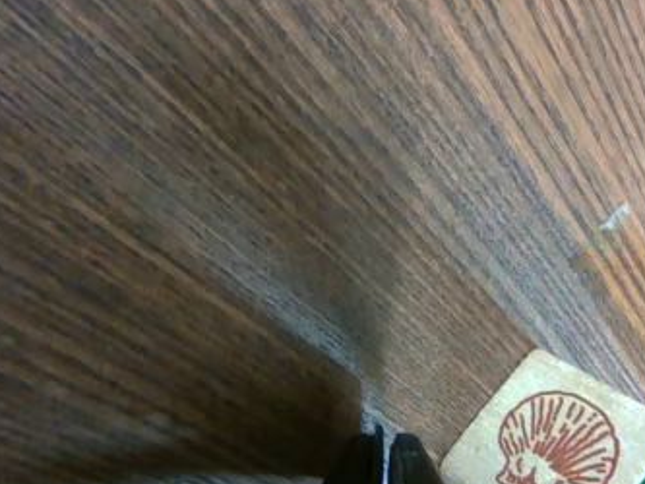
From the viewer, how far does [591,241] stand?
11.8 centimetres

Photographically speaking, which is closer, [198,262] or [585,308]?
[198,262]

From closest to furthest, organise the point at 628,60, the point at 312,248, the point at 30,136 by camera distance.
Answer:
the point at 30,136
the point at 312,248
the point at 628,60

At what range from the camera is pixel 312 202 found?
0.085 metres

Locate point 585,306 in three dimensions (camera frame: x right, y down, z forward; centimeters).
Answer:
(5.4, 1.3, 12.4)

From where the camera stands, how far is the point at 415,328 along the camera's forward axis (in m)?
0.101

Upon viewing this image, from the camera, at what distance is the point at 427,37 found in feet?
0.286

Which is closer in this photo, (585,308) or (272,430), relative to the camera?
(272,430)

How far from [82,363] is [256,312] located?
0.022 metres

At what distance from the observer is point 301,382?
3.66 inches

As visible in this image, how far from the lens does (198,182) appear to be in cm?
7.7

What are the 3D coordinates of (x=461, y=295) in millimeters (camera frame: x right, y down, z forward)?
(24, 9, 104)

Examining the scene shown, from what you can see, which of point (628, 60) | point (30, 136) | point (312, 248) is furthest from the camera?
point (628, 60)

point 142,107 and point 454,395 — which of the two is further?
point 454,395

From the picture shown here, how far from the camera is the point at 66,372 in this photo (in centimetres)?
7.6

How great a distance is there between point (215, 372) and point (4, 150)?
37 millimetres

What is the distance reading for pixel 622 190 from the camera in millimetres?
119

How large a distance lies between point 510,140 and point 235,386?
5.7 centimetres

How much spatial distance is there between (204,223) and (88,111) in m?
0.018

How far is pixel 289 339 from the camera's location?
0.090m

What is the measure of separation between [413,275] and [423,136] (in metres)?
0.022

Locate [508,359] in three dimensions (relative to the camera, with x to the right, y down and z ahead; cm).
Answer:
(3.5, 2.2, 11.6)

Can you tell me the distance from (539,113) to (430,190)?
0.082ft
